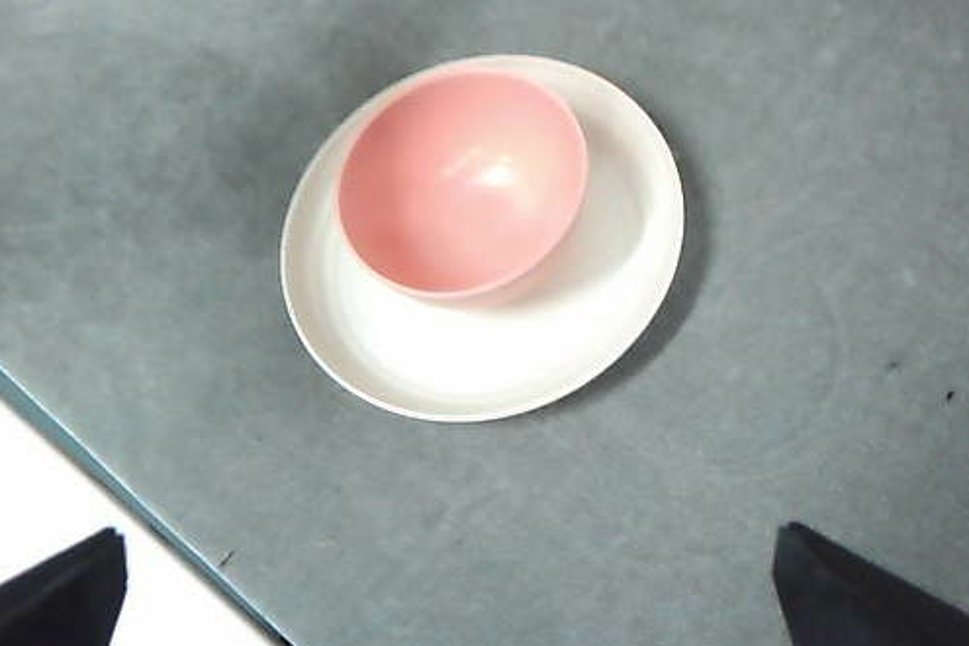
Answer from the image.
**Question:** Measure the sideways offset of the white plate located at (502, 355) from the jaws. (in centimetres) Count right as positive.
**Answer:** 2.5

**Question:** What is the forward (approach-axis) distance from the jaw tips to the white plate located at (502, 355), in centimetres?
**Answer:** 29.0

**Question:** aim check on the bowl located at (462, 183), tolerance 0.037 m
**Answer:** Yes.

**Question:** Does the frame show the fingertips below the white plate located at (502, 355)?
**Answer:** Yes.

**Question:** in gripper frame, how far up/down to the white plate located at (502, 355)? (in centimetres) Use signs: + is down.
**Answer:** 8.8

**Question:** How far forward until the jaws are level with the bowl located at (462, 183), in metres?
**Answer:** 0.356

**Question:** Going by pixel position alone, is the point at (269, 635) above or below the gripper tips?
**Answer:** Below.

